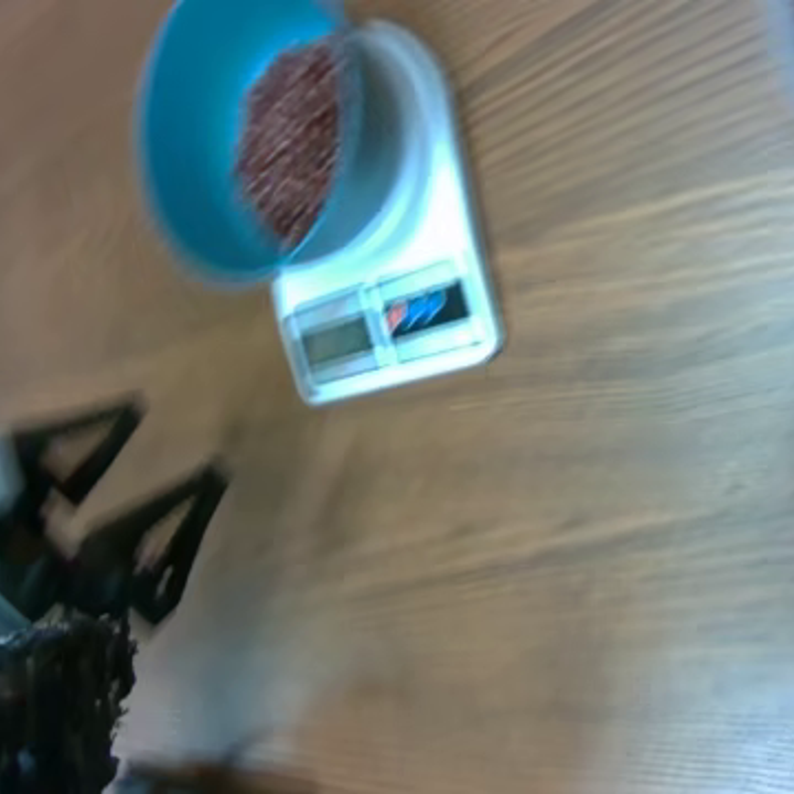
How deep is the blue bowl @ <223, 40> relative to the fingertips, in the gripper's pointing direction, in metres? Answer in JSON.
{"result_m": 0.397}
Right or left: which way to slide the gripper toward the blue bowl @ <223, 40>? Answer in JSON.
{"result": "left"}
